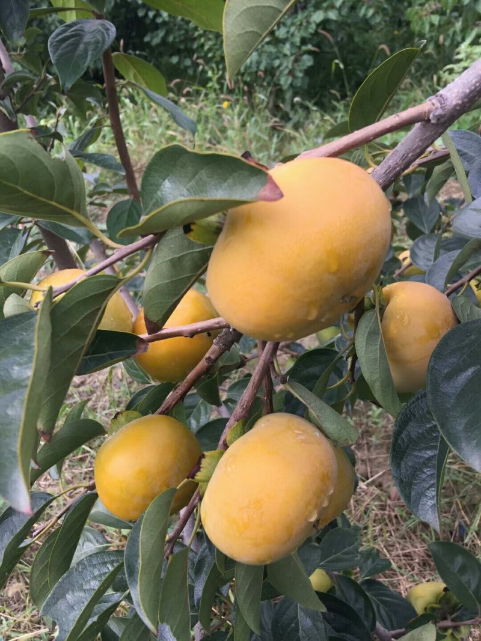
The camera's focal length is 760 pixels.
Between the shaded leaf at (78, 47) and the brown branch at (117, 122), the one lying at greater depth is the brown branch.
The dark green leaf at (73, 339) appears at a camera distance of 16 inches.
